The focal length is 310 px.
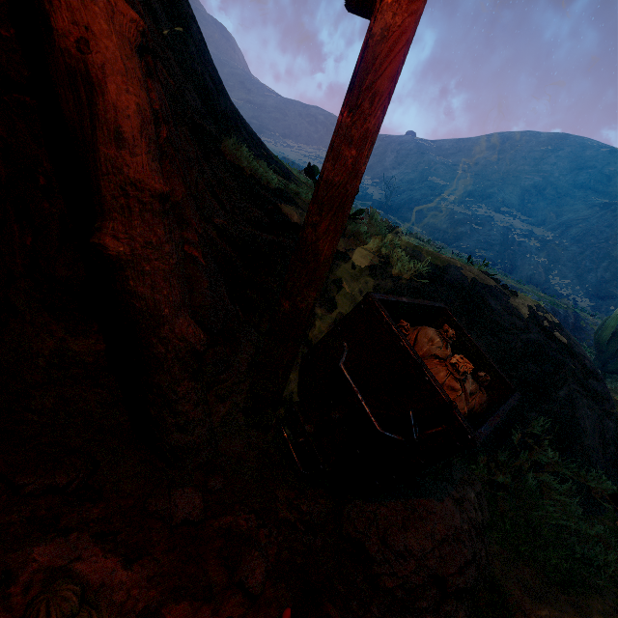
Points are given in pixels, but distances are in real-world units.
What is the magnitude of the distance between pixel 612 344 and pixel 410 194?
52.0m

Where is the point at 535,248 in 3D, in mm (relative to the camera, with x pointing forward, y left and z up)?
(43594, -31946, 8514)

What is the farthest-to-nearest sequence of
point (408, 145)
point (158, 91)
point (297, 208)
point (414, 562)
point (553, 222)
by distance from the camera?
point (408, 145) → point (553, 222) → point (297, 208) → point (158, 91) → point (414, 562)

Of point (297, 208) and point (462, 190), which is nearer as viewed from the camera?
point (297, 208)

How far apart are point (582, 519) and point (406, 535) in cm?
314

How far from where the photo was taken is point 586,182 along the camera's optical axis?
6009 centimetres

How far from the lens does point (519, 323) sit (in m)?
4.83

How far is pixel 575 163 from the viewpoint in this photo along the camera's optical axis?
64.5 meters

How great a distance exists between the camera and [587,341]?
19.9 m

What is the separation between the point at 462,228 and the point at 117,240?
52317 millimetres

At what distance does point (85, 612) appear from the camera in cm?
113

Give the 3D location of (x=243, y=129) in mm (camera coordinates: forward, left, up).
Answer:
(5926, 1250, 3435)

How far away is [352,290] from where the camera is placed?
3.63 m

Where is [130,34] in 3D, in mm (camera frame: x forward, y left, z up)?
(1559, 899, 1386)

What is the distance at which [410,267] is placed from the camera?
4.46 metres

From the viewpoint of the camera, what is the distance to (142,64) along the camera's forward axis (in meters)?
1.80

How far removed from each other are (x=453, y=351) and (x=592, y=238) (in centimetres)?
5782

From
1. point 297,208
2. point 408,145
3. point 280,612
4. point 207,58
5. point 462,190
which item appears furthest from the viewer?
point 408,145

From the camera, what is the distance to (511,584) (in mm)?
2162

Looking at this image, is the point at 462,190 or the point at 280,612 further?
the point at 462,190

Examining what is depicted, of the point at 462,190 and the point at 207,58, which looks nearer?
the point at 207,58

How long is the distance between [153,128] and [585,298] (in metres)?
46.9

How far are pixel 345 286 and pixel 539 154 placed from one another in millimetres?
88569
